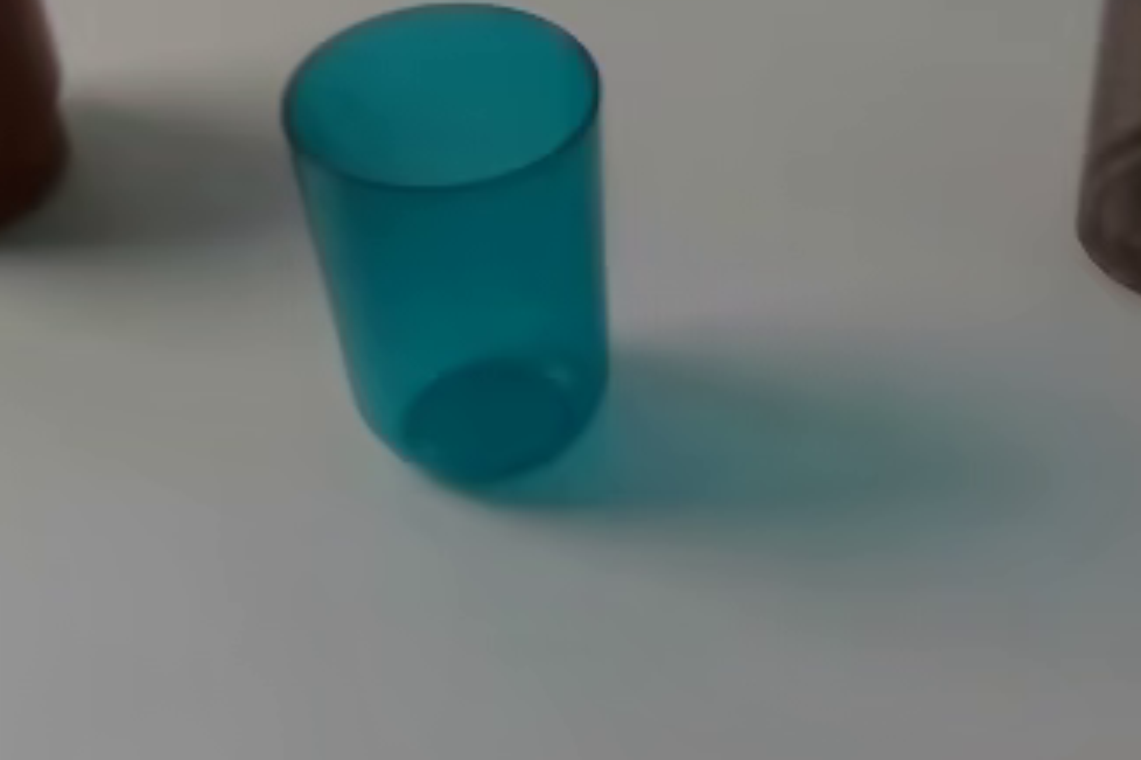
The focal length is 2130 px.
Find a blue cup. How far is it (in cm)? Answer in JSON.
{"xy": [442, 124], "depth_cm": 47.9}
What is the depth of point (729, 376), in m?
0.519
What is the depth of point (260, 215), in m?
0.564
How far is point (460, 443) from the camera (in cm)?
48.3
